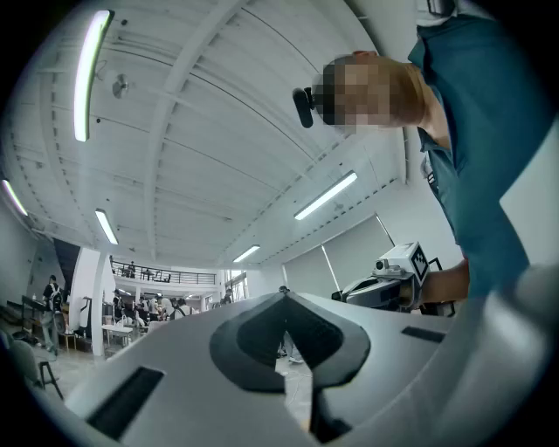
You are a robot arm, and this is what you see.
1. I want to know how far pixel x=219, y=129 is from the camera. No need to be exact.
About 1.1 meters.
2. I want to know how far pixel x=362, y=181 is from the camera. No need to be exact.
About 2.3 meters.
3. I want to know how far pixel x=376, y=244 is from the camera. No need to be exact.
About 2.7 meters.
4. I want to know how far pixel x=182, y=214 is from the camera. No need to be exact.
About 2.0 meters.
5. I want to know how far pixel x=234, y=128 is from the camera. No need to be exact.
About 1.2 meters.
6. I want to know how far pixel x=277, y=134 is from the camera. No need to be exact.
About 1.3 meters.
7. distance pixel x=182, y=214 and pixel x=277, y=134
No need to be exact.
About 2.0 meters.
